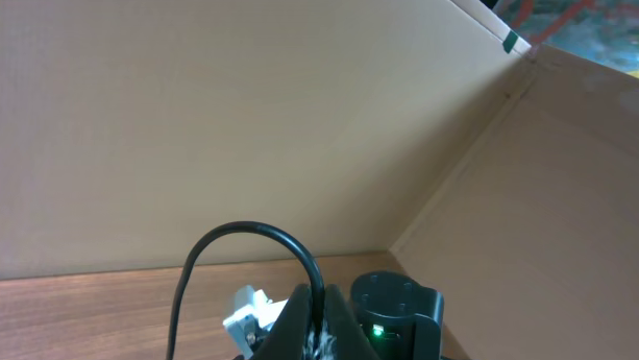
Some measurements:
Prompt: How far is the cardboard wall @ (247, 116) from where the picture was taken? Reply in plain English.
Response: I'd estimate 62.8cm.

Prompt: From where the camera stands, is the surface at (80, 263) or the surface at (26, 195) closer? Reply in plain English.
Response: The surface at (26, 195) sits closer.

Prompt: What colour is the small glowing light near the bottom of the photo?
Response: The small glowing light is green.

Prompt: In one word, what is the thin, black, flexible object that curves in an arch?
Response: Cable

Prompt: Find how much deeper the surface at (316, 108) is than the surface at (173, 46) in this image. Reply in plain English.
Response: Roughly 19.1cm farther from the camera.

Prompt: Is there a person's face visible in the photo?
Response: No, there is no person's face visible in the photo.

